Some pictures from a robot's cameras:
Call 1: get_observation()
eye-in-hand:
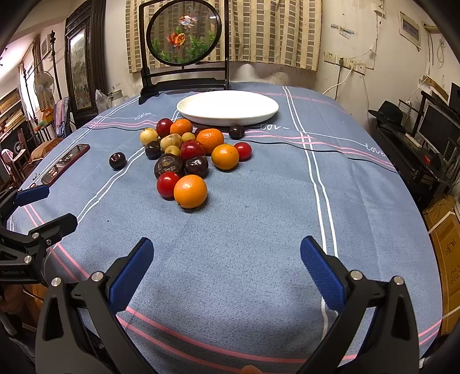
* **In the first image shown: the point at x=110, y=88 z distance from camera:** 127.4cm.
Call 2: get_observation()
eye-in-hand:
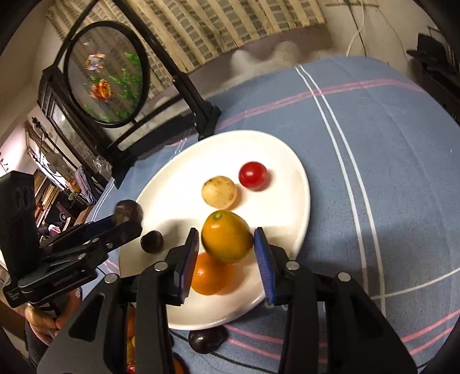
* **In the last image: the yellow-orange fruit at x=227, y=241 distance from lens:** 11.7cm.
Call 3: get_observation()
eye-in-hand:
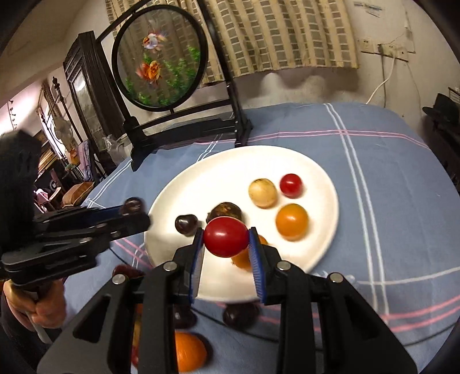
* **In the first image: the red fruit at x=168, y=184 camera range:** 20.3cm.
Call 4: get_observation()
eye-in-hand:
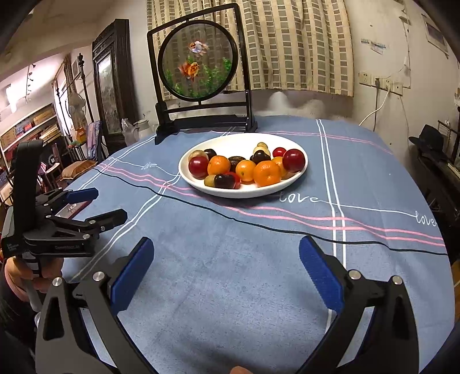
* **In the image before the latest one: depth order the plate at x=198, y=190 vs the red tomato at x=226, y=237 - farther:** The plate.
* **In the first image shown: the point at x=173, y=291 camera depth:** 12.9cm.
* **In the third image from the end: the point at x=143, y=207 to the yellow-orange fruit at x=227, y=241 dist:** 20.0cm.
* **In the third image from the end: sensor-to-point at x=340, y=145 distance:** 16.2cm.
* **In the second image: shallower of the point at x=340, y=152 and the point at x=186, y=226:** The point at x=340, y=152.
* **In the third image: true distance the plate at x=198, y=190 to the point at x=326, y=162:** 21.7cm.
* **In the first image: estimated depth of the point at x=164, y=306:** 11.7cm.
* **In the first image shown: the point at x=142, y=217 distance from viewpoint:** 19.0cm.
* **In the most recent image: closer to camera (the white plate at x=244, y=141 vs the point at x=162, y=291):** The point at x=162, y=291.
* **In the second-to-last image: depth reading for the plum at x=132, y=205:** 15.1cm.
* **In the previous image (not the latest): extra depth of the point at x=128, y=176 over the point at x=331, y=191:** 28.4cm.
